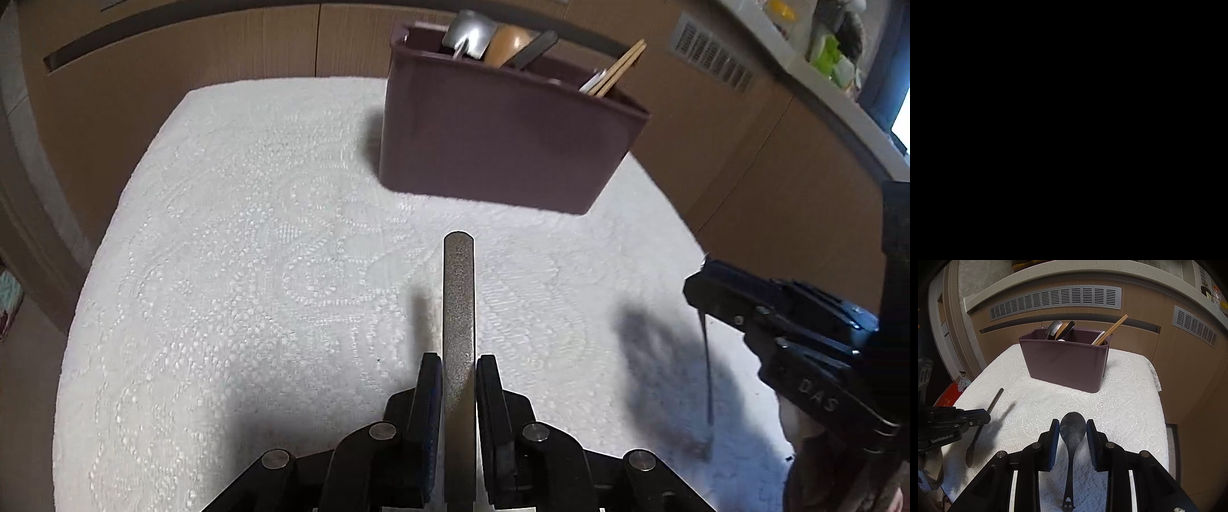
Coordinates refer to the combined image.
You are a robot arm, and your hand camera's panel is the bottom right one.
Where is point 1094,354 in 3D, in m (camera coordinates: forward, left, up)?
(0.178, -0.035, 0.059)

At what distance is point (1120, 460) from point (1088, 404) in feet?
0.54

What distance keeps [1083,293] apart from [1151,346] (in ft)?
0.96

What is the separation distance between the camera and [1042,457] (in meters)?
0.07

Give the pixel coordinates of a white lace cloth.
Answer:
(1121, 396)

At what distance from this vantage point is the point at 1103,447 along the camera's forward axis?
7.7 cm

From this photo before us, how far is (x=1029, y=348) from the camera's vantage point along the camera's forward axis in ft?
0.72

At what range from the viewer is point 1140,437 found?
16.6cm

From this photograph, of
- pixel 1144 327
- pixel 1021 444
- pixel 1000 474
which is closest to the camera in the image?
pixel 1000 474

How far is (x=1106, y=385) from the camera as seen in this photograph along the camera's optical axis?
25.6 centimetres

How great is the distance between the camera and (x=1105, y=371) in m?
0.29

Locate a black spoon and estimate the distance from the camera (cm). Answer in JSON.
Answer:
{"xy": [1073, 430], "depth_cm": 10.3}

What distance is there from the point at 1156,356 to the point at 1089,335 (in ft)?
1.00

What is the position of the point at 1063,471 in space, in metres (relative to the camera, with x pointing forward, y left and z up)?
(0.138, 0.013, -0.111)

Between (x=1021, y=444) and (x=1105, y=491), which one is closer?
(x=1105, y=491)

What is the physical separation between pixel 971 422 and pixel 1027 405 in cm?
11.8

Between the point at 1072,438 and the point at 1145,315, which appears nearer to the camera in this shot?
the point at 1072,438

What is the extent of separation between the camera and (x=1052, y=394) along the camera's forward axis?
24.3 centimetres

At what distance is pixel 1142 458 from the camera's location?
0.196ft

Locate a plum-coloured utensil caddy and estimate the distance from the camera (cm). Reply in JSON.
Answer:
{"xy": [1065, 364], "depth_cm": 21.7}
